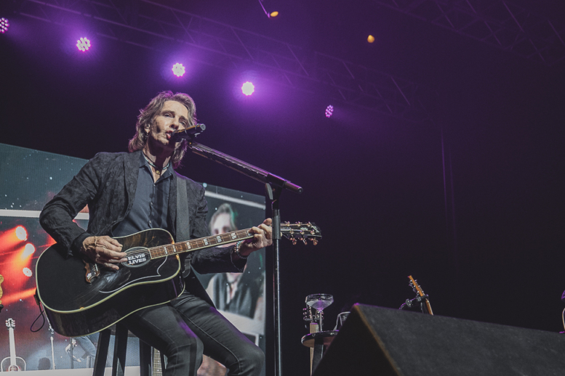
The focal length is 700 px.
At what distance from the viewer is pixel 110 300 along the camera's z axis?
2988 millimetres

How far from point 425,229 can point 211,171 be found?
309 cm

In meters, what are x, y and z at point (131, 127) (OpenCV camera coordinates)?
(-1.70, -0.67, 7.99)

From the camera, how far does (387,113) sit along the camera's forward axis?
9693 mm

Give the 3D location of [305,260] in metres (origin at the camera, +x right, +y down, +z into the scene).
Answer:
(0.30, 0.95, 8.91)

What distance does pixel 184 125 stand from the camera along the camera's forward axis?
12.0 feet

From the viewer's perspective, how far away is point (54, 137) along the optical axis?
7536 mm

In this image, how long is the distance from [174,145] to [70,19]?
469 centimetres

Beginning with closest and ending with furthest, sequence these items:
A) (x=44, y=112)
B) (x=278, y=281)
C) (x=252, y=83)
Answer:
(x=278, y=281) → (x=44, y=112) → (x=252, y=83)

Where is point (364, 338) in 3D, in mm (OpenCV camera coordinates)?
(222, 407, 1841)

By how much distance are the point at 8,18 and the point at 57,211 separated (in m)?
5.01

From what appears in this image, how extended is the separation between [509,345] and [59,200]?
215cm

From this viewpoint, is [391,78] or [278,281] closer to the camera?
[278,281]

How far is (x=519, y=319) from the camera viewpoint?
8.08 metres

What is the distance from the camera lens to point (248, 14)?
8.29 metres

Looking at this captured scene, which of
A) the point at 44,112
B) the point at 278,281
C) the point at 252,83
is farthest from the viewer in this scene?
the point at 252,83

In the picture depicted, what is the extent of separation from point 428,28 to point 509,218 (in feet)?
8.18

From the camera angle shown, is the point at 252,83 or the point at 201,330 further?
the point at 252,83

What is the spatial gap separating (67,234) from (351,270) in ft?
21.0

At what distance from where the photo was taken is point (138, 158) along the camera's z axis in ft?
11.6

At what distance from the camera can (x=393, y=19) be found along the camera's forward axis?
840 centimetres

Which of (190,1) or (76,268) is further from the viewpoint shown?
(190,1)

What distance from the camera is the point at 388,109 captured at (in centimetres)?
976
